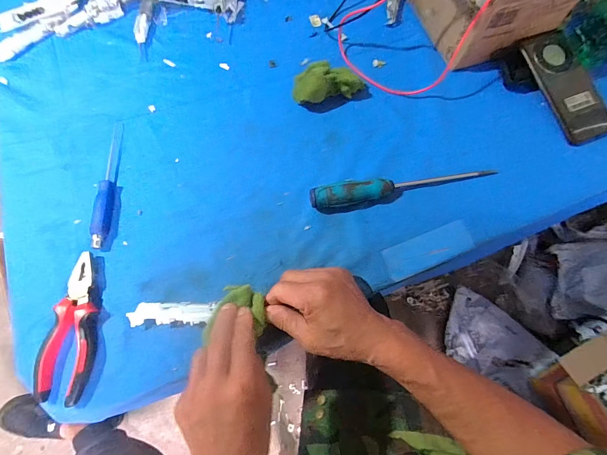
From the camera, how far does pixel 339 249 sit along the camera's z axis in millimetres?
414

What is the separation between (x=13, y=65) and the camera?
53.0cm

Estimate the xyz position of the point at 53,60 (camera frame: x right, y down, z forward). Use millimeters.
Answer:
(-399, -266, 533)

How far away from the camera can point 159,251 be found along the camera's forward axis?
0.422 meters

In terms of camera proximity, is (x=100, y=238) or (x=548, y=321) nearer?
(x=100, y=238)

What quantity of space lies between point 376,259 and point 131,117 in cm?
40.8

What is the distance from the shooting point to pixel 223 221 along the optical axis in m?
0.431

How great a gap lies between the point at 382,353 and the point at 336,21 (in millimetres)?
518

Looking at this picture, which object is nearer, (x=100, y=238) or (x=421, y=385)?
(x=421, y=385)

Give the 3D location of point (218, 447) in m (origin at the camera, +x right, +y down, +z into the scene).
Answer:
(-0.072, 0.186, 0.283)

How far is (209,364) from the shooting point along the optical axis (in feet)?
0.995

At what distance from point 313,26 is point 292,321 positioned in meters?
0.479

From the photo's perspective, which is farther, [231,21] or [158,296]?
[231,21]

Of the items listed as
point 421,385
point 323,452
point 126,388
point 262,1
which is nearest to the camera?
point 421,385

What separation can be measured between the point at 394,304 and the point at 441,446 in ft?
1.965

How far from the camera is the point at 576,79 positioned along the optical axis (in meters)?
0.471

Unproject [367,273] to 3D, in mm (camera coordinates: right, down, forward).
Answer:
(77, 55, 403)

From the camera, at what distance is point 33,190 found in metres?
0.449

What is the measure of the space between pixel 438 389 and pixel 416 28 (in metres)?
0.536

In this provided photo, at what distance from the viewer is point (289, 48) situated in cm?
53.8

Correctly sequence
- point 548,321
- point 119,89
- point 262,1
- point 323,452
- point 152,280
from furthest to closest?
point 548,321 > point 262,1 > point 119,89 > point 323,452 > point 152,280

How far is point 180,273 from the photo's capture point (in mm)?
409

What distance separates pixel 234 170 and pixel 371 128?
211 mm
